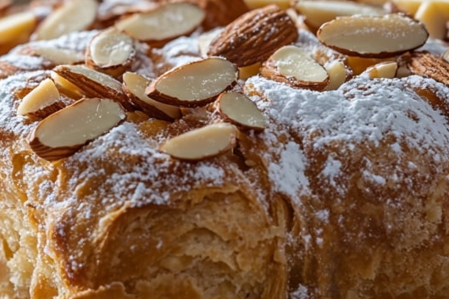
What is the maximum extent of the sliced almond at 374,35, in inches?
Probably 1.0 inches.
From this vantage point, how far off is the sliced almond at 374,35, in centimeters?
Roughly 47.2 centimeters from the viewpoint.
